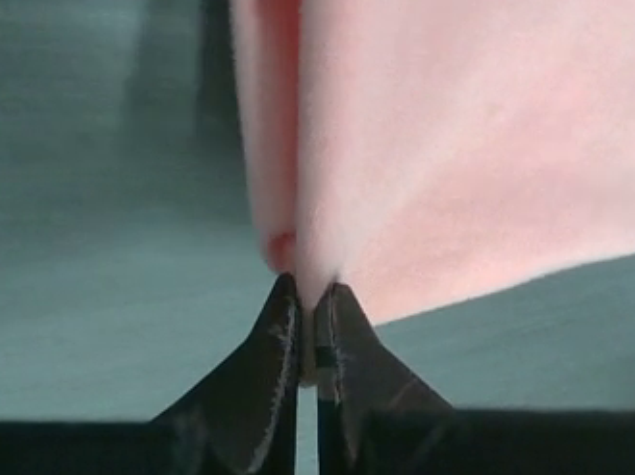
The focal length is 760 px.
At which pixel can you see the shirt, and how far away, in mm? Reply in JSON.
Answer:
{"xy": [580, 6], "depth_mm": 179}

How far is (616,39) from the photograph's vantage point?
0.625 feet

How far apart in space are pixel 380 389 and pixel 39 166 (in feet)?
0.278

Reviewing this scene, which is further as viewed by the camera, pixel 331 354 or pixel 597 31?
pixel 597 31

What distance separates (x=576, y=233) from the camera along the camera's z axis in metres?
0.209

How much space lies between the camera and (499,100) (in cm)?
17.6

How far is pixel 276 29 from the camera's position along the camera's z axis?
0.139 metres

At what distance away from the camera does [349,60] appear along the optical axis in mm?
146

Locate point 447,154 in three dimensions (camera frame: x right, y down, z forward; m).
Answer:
(0.030, -0.019, 0.173)

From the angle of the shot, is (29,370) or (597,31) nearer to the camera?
(29,370)

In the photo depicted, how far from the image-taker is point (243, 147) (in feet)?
0.537

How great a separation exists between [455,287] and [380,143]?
4.8 centimetres

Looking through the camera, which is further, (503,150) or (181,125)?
(503,150)

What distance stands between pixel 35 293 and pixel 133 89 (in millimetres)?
47

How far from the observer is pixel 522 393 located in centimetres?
28.7

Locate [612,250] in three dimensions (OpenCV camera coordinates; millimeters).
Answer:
(88, 4, 224)

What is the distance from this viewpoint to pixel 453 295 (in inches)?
7.38

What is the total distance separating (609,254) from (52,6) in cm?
17.0
